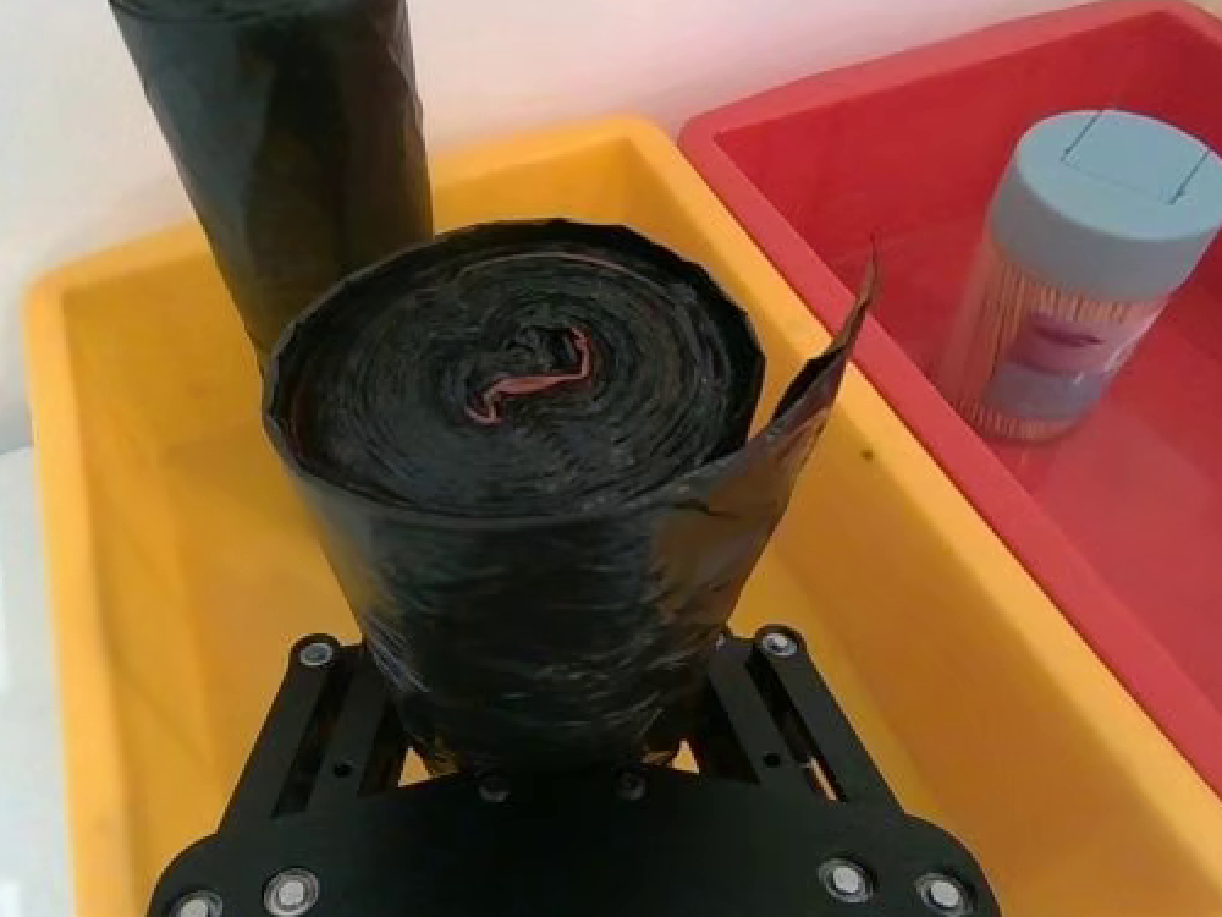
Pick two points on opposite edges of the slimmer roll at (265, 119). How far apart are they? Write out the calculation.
Physical size ≈ 4.6 cm
Edge pixels: (174, 158), (412, 57)
Size in the image = √((412 - 174)² + (158 - 57)²) = 259 px
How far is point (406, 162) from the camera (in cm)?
18.3
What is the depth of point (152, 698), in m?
0.20
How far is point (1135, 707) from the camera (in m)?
0.16
